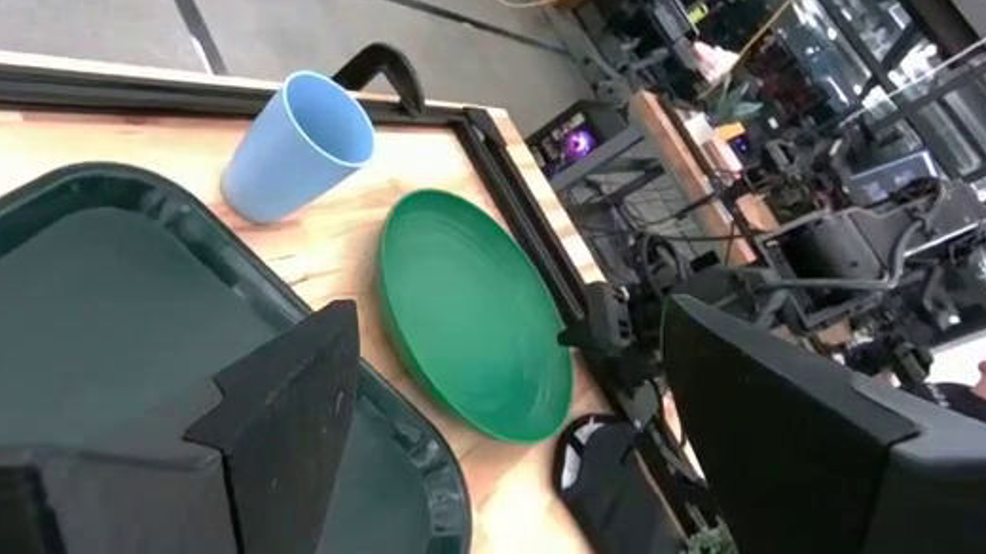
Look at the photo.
1. To centre the tray at pixel <88, 291> in the shot, which way should the camera pan, left or right?
Left
2. If the camera were rotated 180 degrees about its viewing axis, would the cup appear to the right of the gripper?
Yes
3. Are both of these false from the camera's view: 'the cup is left of the gripper' and 'the gripper is right of the cup'?
No
